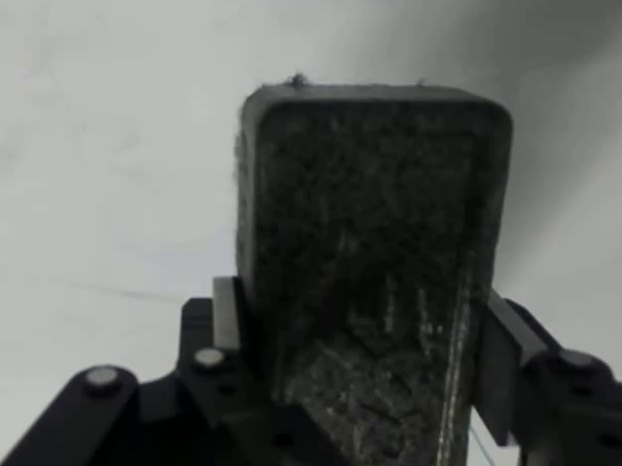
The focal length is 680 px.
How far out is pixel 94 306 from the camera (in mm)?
250

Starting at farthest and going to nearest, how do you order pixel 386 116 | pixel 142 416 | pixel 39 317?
pixel 39 317 → pixel 386 116 → pixel 142 416

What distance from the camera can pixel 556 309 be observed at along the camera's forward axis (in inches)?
10.70

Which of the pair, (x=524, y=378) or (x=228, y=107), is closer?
(x=524, y=378)

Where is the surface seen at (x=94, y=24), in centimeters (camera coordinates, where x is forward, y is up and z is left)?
(25.3, 8.0, 8.3)

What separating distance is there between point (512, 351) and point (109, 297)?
15.9 cm

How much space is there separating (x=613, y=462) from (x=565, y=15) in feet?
0.711

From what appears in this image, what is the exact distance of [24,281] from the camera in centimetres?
24.7

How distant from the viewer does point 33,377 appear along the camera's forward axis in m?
0.246

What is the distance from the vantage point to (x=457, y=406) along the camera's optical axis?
15.6 cm

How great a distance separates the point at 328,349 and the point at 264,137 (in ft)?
0.156

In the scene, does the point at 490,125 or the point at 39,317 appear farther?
the point at 39,317

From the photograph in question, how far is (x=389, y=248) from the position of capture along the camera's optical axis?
0.146 meters

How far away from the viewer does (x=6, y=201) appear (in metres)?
0.247

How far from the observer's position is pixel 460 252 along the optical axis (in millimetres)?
149

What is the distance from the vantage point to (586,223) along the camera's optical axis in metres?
0.274

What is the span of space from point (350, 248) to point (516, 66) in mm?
158

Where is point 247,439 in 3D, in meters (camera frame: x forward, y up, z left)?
(0.096, -0.029, 0.009)

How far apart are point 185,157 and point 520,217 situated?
128mm

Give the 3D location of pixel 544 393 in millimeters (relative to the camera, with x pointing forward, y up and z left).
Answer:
(121, -27, -38)

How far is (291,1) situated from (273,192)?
146 mm

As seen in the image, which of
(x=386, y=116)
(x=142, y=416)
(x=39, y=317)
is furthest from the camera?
(x=39, y=317)

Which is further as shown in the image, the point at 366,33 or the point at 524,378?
the point at 366,33
